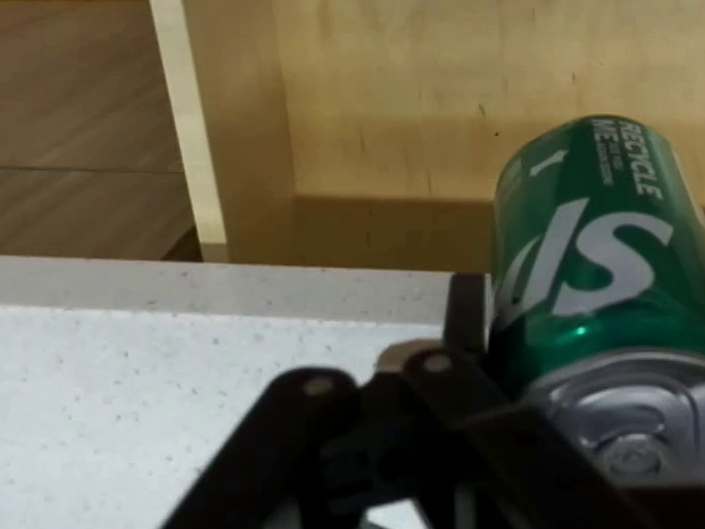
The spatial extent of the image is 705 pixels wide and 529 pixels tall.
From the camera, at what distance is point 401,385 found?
4.87 inches

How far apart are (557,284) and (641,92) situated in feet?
0.78

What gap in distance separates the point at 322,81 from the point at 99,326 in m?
0.16

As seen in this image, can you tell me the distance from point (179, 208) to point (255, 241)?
81 mm

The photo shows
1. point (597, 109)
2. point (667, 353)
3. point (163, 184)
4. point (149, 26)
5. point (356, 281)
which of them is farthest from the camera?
point (149, 26)

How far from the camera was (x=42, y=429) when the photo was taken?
324mm

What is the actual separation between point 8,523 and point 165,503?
76 millimetres

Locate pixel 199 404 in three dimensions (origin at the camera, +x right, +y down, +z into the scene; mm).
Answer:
(-56, 53, 299)

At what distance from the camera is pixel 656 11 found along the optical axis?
12.82 inches

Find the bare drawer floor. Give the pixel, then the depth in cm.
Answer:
(636, 54), 33.7 cm

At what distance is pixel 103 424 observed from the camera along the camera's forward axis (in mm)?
315

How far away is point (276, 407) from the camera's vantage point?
0.12 m

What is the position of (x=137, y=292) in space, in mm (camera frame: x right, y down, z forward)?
(-78, 10, 295)

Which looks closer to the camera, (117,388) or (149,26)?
(117,388)

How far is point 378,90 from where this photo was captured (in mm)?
378

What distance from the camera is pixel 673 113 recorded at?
345 millimetres

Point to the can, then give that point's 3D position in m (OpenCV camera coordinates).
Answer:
(599, 250), at (0.050, -0.003, 0.148)

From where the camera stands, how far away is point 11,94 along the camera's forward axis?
64.7 centimetres

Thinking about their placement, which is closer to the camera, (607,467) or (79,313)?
(607,467)
